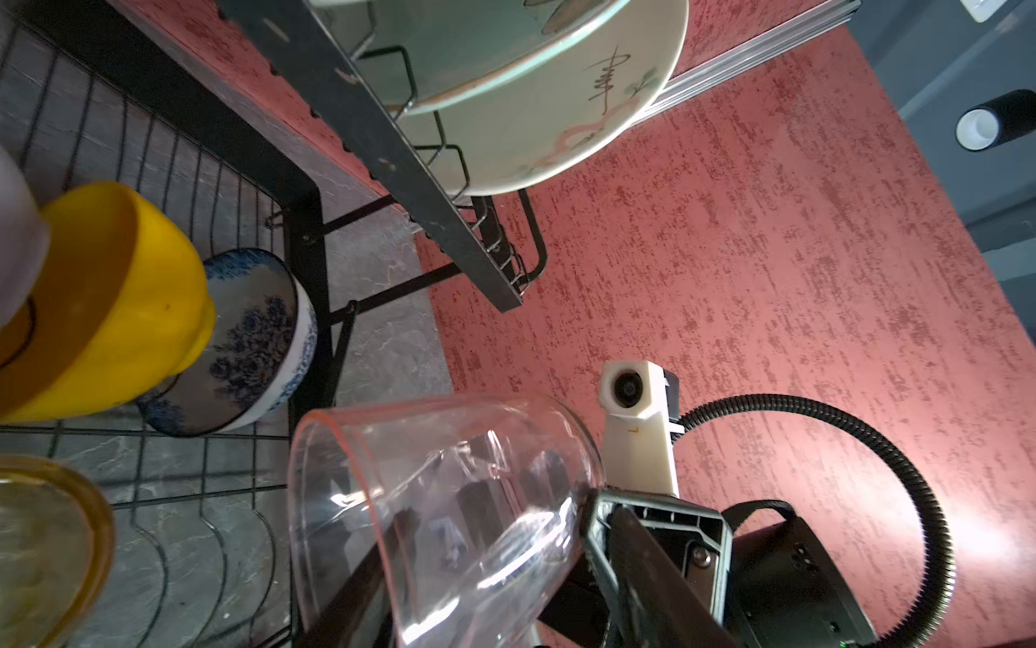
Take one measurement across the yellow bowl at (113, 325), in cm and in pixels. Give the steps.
True size ~ 10.0 cm
Opposite edges: (107, 182), (107, 408)
Size in pixels = 408 - 182 = 226 px
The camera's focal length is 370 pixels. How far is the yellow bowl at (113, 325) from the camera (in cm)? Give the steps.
Distance from the camera = focal length * true size / size in pixels = 370 * 10.0 / 226 = 16.4 cm
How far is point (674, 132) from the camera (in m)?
0.74
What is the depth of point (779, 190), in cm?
68.6
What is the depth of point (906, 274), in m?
0.62
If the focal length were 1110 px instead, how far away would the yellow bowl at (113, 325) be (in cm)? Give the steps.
Distance from the camera = focal length * true size / size in pixels = 1110 * 10.0 / 226 = 49.1 cm
